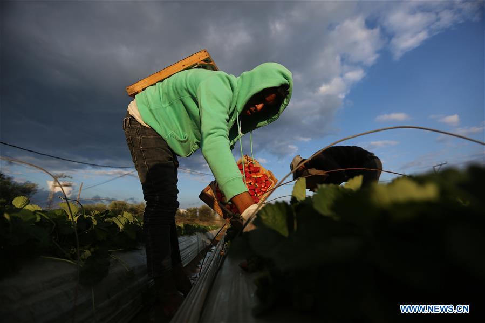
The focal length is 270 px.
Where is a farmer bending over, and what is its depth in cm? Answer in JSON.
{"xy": [181, 136], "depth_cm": 137.6}
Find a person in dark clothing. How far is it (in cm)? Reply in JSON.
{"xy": [339, 163], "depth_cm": 267.3}
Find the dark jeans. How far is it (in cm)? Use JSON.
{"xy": [155, 195], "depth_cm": 127.7}
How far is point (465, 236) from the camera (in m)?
0.396
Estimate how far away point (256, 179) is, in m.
1.995
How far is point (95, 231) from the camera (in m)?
1.357
